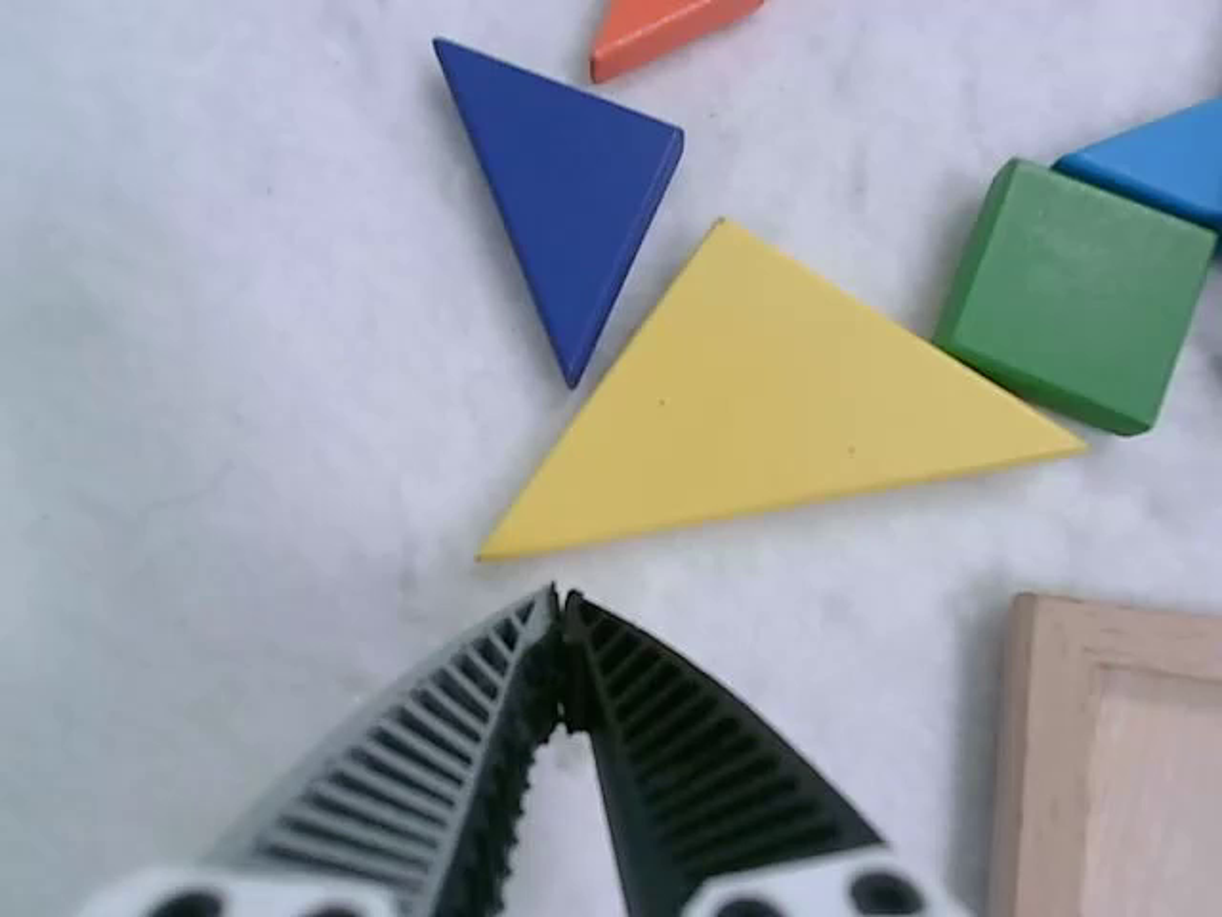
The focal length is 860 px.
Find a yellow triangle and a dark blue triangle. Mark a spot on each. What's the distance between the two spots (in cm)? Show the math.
Yellow triangle: at (774, 402), depth ≈ 13.3 cm
Dark blue triangle: at (564, 176), depth ≈ 13.8 cm
Difference across the image ≈ 4.9 cm
Depth difference = 13.8 − 13.3 = 0.5 cm
Distance = √(difference across the image² + depth difference²) = √(4.9² + 0.5²) = 4.9 cm
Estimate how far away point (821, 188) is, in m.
0.144
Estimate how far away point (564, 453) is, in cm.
13.5
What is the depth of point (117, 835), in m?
0.137
